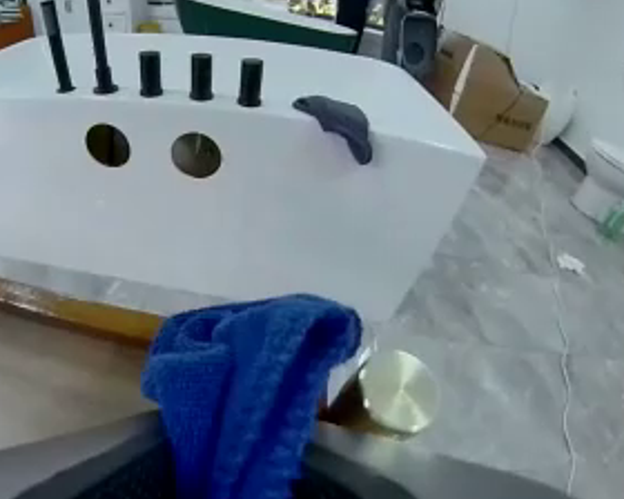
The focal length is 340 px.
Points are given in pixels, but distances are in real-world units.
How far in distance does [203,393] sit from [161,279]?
941mm

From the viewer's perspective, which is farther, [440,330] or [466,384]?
[440,330]

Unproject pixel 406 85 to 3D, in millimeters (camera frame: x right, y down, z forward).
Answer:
(300, -485, 983)

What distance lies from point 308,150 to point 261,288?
438 millimetres

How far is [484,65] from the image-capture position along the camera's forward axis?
7.318ft

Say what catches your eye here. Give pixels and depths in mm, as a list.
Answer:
- brass knob [402, 390]: 91 mm

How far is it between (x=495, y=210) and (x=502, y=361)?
0.991m

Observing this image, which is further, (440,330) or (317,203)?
(440,330)

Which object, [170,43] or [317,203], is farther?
[170,43]

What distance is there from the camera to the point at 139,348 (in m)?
0.124

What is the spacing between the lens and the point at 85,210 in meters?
0.743

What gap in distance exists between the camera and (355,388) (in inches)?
3.68

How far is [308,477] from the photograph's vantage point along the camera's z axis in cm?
7.0

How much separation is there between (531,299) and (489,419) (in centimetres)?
63.4

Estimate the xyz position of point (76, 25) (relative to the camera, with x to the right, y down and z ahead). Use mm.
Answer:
(-2090, -2181, 2333)

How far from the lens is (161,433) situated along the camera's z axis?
77mm

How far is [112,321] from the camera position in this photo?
119 mm

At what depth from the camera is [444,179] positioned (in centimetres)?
72.1
